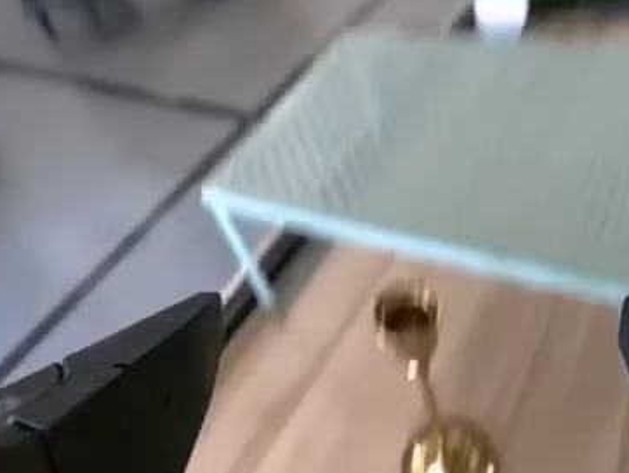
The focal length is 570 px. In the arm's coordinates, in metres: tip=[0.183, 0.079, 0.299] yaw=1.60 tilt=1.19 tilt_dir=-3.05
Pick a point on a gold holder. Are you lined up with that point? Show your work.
Gold holder: pixel (450, 459)
Going straight down, the gripper lands: below the image
Error right in the image ≈ -0.005 m
Error up in the image ≈ 0.117 m
Image right, in the arm's axes = (cos(yaw), sin(yaw)) = (cos(1.60), sin(1.60)) = (-0.029, 1.000)
Image up, in the arm's axes = (-sin(yaw), cos(yaw)) = (-1.000, -0.029)
Move = error right × image right + error up × image up = -0.005 × (-0.029, 1.000) + 0.117 × (-1.000, -0.029) = (-0.117, -0.008) m
Goal = tip + move = (0.183, 0.079) + (-0.117, -0.008) = (0.066, 0.071) m
Length of the move = √((-0.117)² + (-0.008)²) = 0.117 m
Lined up (within 0.02 m)? 0.117 ≥ 0.02, so no
